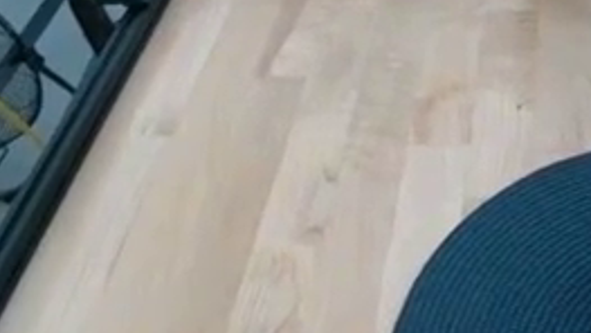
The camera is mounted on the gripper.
Operator: Tell me if the spot at (266, 46) is nearer to the camera than 20 inches. Return JSON.
Robot: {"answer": false}
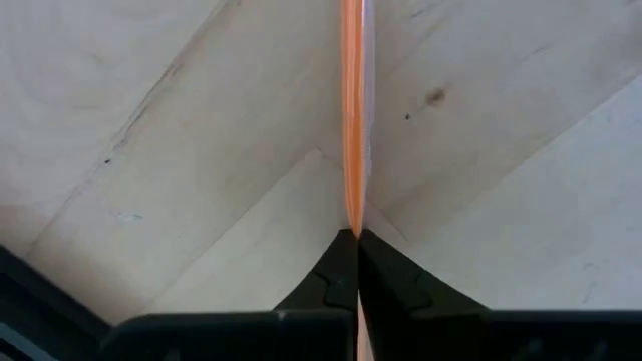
Operator: Tell me if the spot at (580, 57) is nearer to the camera than 2.5 inches. Return JSON.
Robot: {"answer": false}
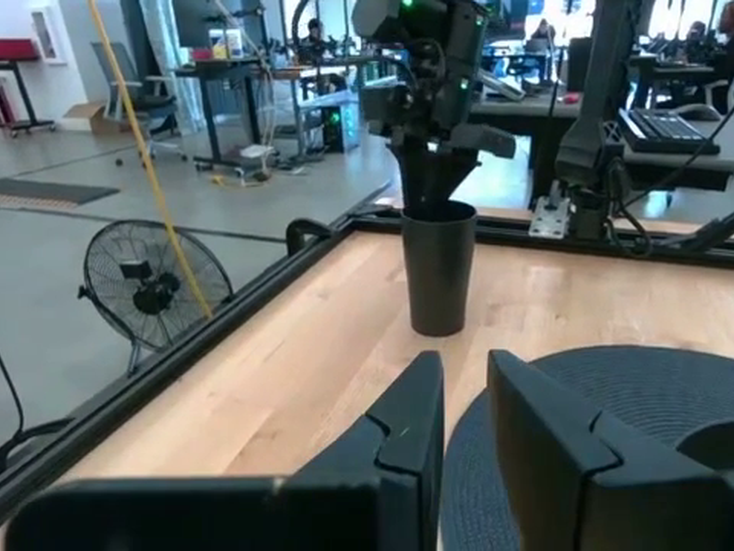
Operator: Tell me if the spot at (101, 436) is nearer to the camera than 30 inches. Return JSON.
Robot: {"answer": true}
